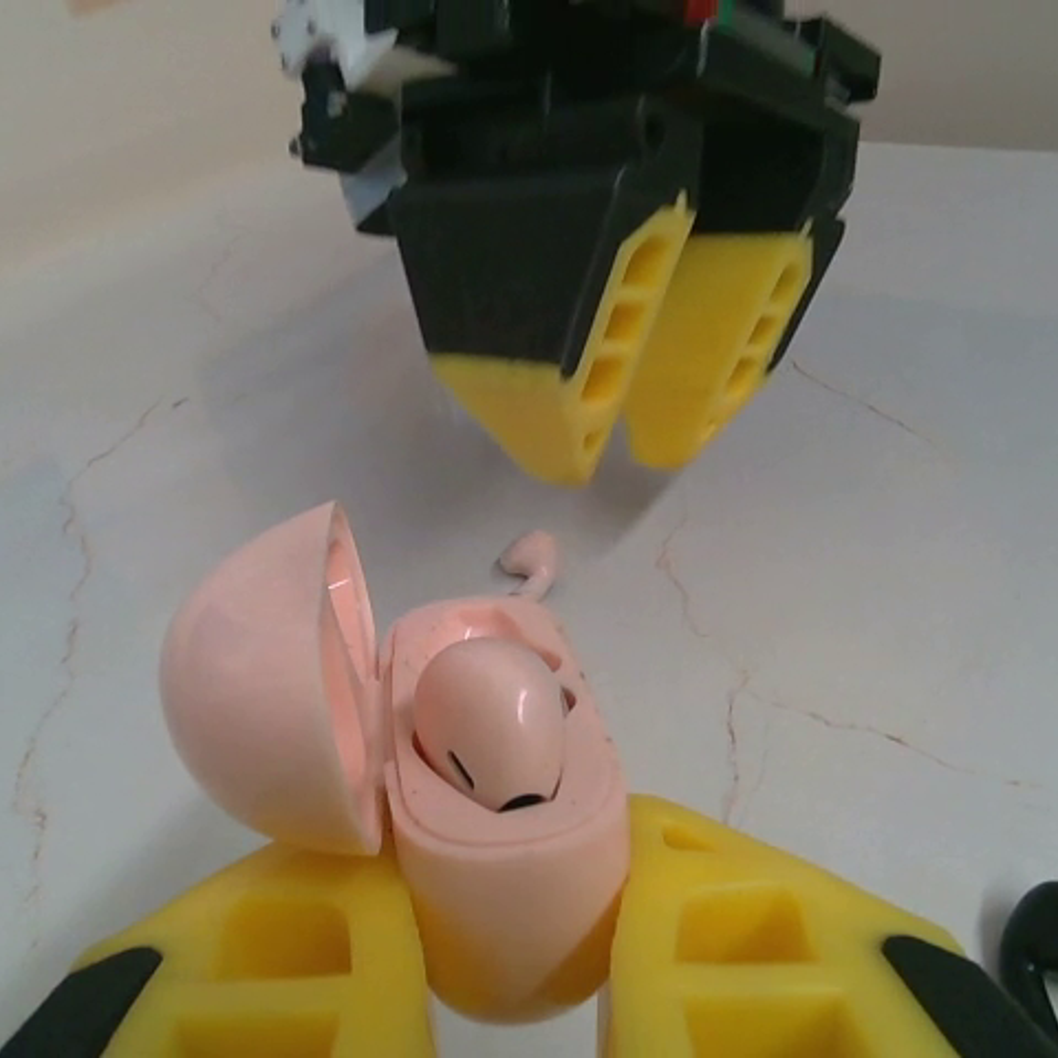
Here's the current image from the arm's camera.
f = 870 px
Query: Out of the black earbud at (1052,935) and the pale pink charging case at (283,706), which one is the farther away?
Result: the black earbud
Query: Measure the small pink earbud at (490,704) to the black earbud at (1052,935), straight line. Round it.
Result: 0.13 m
